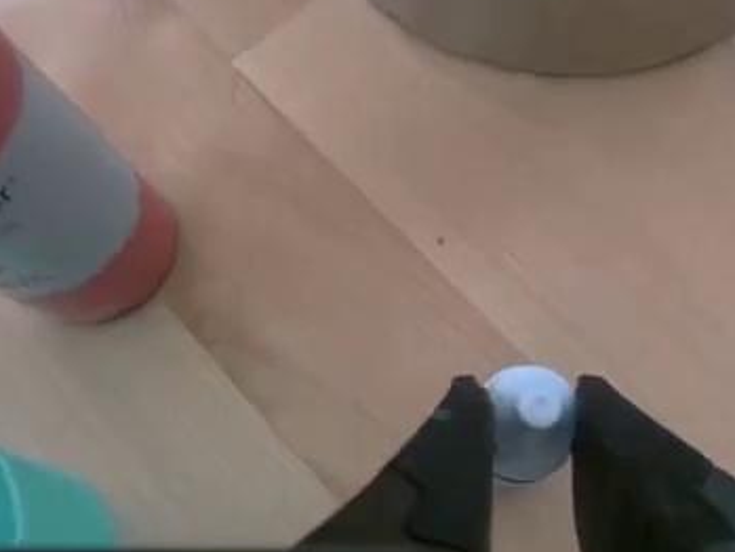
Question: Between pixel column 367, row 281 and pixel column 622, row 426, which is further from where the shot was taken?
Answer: Pixel column 367, row 281

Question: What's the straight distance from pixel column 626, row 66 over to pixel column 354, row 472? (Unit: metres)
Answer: 0.114 m

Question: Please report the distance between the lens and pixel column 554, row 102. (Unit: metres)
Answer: 0.163 m

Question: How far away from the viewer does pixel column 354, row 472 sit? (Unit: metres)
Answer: 0.139 m

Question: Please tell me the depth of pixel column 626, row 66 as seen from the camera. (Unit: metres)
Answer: 0.160 m

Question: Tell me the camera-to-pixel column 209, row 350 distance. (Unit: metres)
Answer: 0.151 m

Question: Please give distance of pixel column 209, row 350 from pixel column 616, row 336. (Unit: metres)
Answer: 0.088 m

